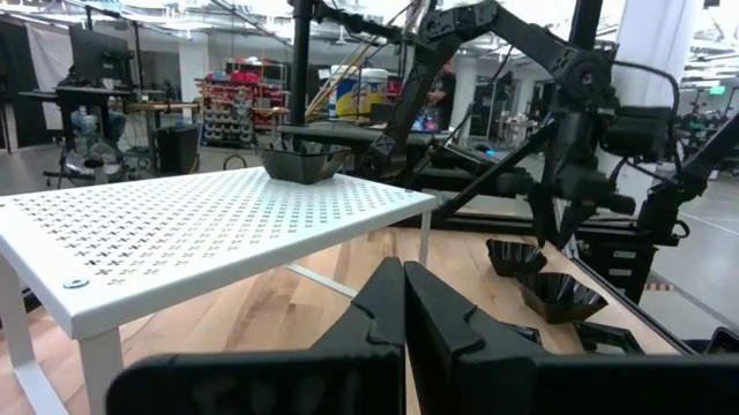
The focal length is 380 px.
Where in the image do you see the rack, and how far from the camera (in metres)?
(209, 219), 0.279 metres

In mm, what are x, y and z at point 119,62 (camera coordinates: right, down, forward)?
(-2002, -1179, 2924)

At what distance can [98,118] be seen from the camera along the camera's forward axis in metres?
2.612

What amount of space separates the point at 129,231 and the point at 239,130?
3.933 m

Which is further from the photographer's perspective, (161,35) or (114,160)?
(161,35)

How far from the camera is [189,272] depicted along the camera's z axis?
0.655ft

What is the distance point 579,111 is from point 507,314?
29.0cm

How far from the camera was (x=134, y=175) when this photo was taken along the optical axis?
9.405 feet

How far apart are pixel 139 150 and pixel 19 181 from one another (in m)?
0.795

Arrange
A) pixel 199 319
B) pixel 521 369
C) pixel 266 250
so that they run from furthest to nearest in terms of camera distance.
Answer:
1. pixel 199 319
2. pixel 266 250
3. pixel 521 369

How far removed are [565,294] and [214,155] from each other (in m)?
3.784

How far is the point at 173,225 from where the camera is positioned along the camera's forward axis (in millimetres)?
259

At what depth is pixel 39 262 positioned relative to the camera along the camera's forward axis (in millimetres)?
196

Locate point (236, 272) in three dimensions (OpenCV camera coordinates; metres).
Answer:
(-0.080, 0.036, 0.218)

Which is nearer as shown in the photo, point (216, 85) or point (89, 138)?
point (89, 138)

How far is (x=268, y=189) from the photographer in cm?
38.2

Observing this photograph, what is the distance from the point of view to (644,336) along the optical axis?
446 millimetres

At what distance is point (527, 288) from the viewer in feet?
1.647
